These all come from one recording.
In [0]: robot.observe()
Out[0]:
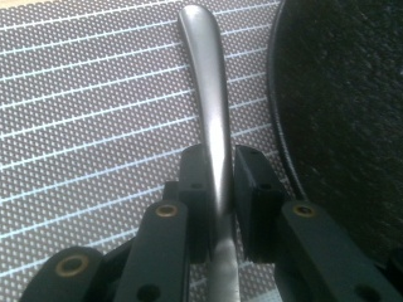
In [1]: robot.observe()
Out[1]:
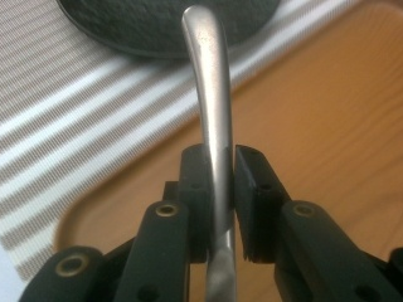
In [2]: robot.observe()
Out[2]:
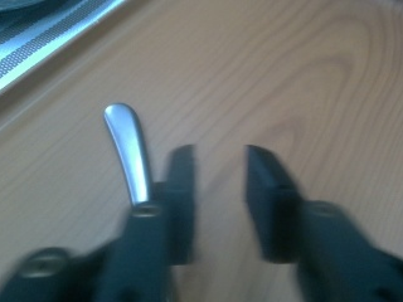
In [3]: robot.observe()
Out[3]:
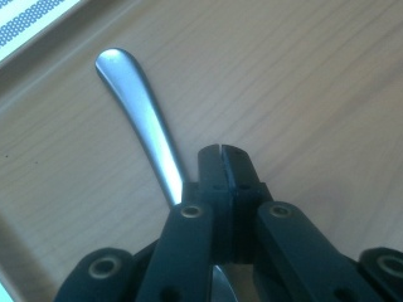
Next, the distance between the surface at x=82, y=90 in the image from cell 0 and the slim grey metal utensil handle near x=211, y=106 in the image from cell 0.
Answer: 2.2 in
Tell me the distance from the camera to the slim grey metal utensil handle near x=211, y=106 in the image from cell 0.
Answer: 4.1 in
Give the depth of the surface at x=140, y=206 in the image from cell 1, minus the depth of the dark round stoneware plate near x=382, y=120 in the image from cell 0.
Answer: 2.5 in
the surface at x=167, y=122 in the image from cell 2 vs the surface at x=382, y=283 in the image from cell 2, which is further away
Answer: the surface at x=167, y=122 in the image from cell 2
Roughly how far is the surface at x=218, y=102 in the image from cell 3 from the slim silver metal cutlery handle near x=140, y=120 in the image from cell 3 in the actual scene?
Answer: 1.4 in
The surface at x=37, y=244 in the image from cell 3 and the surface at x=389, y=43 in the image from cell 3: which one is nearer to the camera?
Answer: the surface at x=37, y=244 in the image from cell 3
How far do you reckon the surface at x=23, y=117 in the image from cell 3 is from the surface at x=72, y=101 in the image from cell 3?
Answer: 0.9 in
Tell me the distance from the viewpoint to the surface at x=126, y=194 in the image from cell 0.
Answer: 4.1 in
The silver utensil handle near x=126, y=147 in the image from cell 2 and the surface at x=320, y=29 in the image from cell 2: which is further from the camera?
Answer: the surface at x=320, y=29 in the image from cell 2
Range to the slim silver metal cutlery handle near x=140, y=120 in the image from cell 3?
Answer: 4.7 in
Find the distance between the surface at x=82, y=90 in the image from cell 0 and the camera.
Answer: 4.5 in
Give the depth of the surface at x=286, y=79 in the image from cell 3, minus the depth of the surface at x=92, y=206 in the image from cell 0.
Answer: 1.1 in
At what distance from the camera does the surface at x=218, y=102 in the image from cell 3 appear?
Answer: 4.9 in
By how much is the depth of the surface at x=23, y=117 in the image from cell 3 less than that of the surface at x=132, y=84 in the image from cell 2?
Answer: 1.9 in
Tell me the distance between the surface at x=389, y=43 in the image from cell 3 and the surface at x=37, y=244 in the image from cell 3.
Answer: 7.2 in
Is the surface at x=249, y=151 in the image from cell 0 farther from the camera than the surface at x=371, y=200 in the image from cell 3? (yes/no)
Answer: no
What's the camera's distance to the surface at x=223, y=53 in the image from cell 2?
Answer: 7.6 in
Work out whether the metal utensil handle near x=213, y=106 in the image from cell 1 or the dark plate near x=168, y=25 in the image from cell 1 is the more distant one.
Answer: the dark plate
